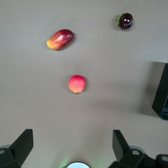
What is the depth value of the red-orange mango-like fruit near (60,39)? roughly 56.8 cm
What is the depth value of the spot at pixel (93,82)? roughly 64.7 cm
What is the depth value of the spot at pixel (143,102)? roughly 64.9 cm
